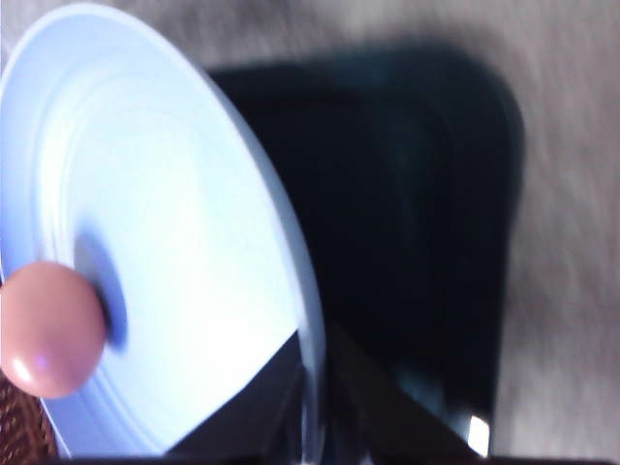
1. What is the range offset of the point at (119,260) behind the point at (426,63)? Measure in cm.
Around 9.1 centimeters, I think.
2. Need to know the nearer one: the point at (441,46) or the point at (120,168).
I'd say the point at (441,46).
3. What is the distance between the camera and the point at (155,49)? Measure in cm.
About 12.9 centimeters.
4. Report the depth value at the point at (26,301). Measure in cm.
About 17.9 centimeters from the camera.
